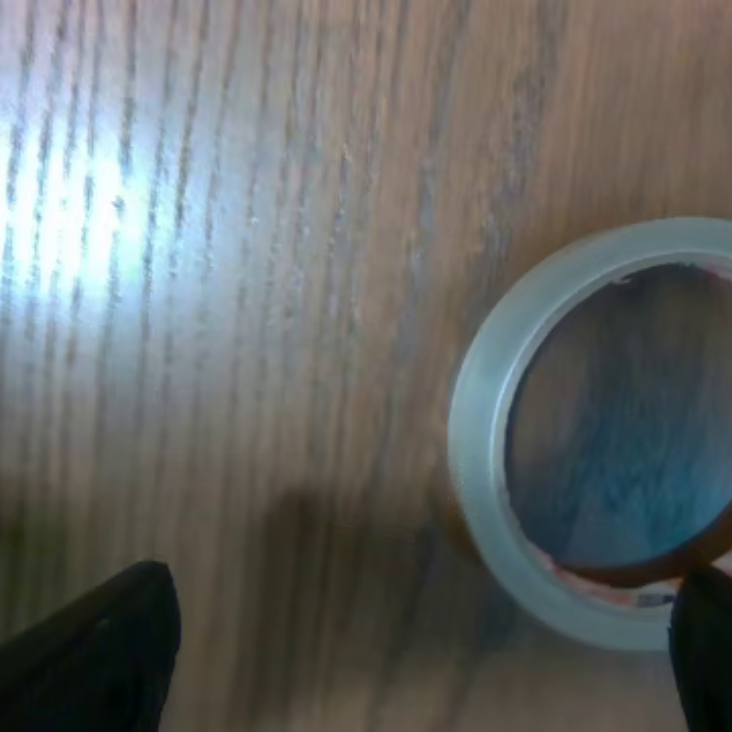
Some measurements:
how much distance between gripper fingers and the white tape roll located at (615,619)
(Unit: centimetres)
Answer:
7.2 cm.
